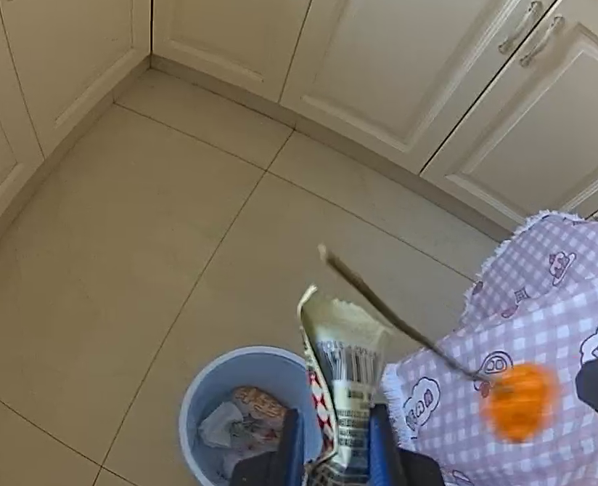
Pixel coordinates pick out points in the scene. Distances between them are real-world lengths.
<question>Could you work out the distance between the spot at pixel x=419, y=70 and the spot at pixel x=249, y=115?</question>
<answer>50.3 cm.</answer>
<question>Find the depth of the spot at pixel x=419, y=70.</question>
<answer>88.0 cm.</answer>
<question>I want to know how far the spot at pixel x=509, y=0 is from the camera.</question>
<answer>65.8 cm.</answer>
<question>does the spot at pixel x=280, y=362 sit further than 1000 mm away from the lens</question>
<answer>Nope.</answer>
